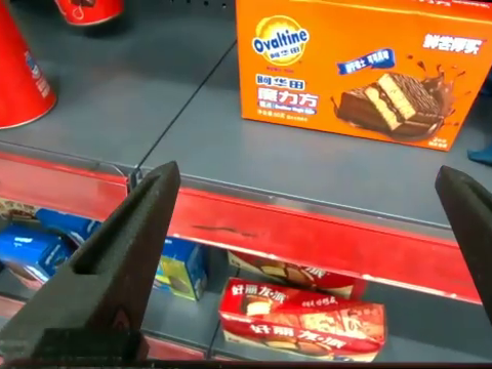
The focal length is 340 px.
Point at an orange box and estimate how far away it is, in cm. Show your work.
Location: (371, 71)
Edges: (239, 75), (486, 75)
Span in the image = 486 − 239 = 247 px
True span ≈ 17.9 cm
Depth = focal length × true span / span in the image = 340 × 17.9 / 247 = 24.6 cm
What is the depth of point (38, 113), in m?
0.290
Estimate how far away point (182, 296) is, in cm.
58.8
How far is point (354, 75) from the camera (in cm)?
24.8
